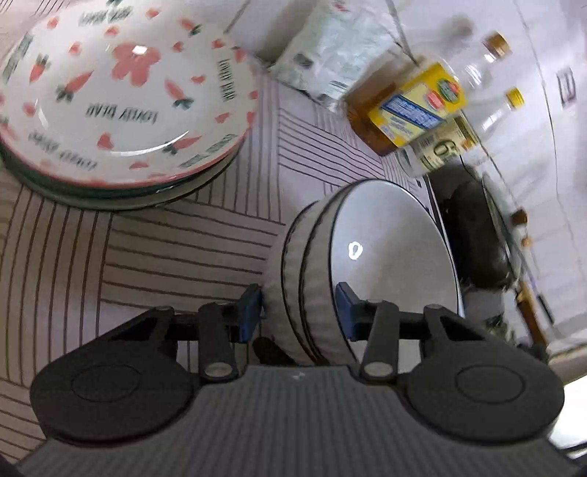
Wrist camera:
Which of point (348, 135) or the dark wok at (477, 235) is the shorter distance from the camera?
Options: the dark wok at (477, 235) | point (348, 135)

point (348, 135)

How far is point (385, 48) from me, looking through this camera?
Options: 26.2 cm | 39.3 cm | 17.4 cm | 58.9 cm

26.2 cm

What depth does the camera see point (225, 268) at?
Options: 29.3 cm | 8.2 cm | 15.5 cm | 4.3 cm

15.5 cm

